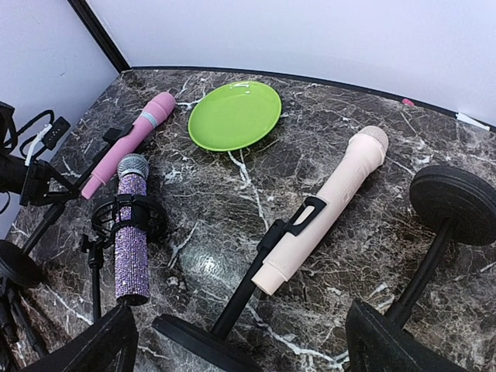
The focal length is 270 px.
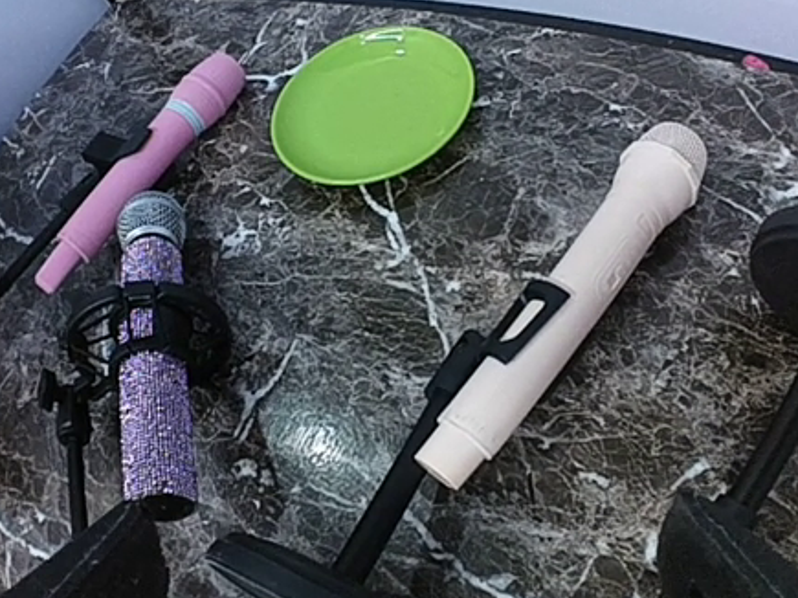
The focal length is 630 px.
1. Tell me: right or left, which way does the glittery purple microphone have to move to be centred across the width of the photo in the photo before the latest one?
right
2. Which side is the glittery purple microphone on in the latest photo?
left
